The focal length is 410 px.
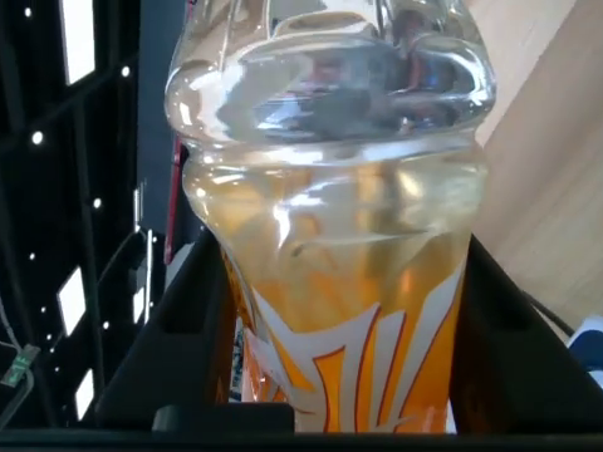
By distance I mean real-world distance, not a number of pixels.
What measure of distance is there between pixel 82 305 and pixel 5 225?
129.6 centimetres

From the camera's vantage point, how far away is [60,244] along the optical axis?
345.4 cm

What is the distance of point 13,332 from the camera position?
10.596 feet

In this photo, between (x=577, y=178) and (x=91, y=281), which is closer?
(x=577, y=178)

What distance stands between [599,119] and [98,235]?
416.7 cm

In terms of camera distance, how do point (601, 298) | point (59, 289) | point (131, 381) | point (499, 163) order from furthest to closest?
1. point (59, 289)
2. point (499, 163)
3. point (601, 298)
4. point (131, 381)

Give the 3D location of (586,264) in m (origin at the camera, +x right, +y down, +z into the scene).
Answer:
(0.200, 0.027, 0.289)

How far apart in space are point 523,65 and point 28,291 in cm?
376.4

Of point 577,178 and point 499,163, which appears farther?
point 499,163

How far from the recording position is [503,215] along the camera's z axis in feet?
1.34

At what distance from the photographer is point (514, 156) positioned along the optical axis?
0.41m

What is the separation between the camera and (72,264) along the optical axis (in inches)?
143.90

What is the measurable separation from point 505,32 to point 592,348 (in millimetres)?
341

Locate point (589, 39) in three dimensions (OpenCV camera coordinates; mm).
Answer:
(245, -159, 349)

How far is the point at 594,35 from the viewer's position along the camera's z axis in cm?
34.5

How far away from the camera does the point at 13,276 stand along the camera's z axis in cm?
308.6

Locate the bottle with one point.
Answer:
(333, 263)

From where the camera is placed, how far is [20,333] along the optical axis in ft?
10.84
